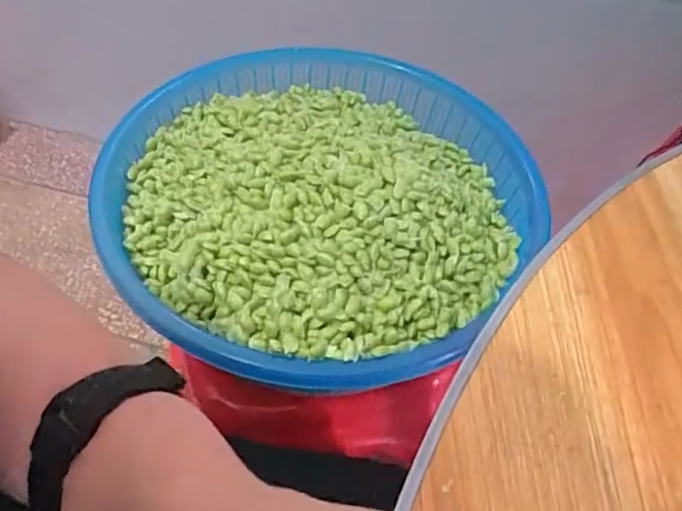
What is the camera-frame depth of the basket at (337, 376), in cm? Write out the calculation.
Edges: (88, 218), (551, 218)
Physical size across the view ≈ 44.1 cm
Size in pixels = 551 − 88 = 463 px
Focal length ≈ 600 px
Distance = focal length × physical size / size in pixels = 600 × 44.1 / 463 = 57.1 cm
